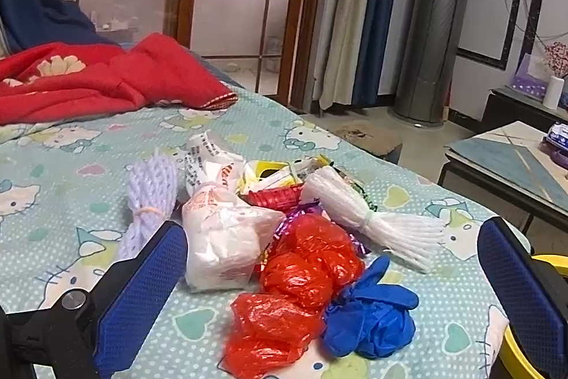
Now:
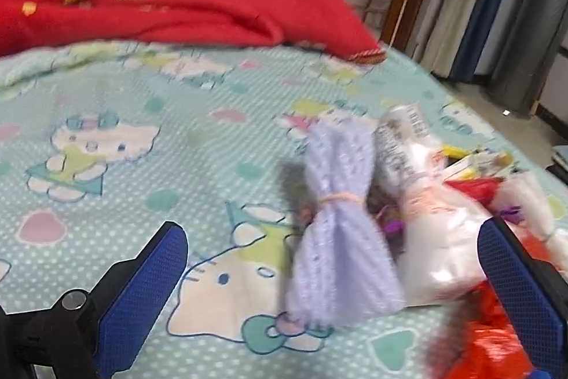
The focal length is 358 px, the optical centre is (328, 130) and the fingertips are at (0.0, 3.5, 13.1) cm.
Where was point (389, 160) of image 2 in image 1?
[189, 178]
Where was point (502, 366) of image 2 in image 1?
[269, 328]
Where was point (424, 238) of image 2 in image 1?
[190, 228]
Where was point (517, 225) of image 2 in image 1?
[314, 214]
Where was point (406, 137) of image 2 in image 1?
[204, 159]
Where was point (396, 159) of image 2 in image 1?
[192, 177]
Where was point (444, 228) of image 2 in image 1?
[201, 217]
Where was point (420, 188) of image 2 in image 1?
[197, 193]
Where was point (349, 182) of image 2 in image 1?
[151, 199]
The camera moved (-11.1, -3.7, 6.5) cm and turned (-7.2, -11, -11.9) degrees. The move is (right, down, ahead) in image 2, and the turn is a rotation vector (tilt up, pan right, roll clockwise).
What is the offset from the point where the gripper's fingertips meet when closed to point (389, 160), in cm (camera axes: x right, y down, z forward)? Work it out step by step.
Match in image 1: (189, 178)
Lens distortion: too large to triangulate
Estimated depth ≈ 25.2 cm
Right of the camera = (x - centre x) * depth / focal length = (389 - 328) * 25.2 / 358 = 4.3 cm
Down from the camera = (y - centre y) * depth / focal length = (160 - 130) * 25.2 / 358 = 2.1 cm
Offset = (right, down, depth) - fingertips = (4.3, 2.1, 25.2) - (0.0, 3.5, 13.1) = (4.3, -1.4, 12.1) cm
Is that point where the fingertips would close? no
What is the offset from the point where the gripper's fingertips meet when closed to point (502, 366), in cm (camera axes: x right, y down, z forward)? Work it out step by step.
Match in image 1: (269, 328)
Lens distortion: too large to triangulate
Estimated depth ≈ 13.9 cm
Right of the camera ≈ 9.1 cm
Down from the camera ≈ 12.3 cm
Offset = (right, down, depth) - fingertips = (9.1, 12.3, 13.9) - (0.0, 3.5, 13.1) = (9.1, 8.8, 0.8) cm
Is that point where the fingertips would close? no
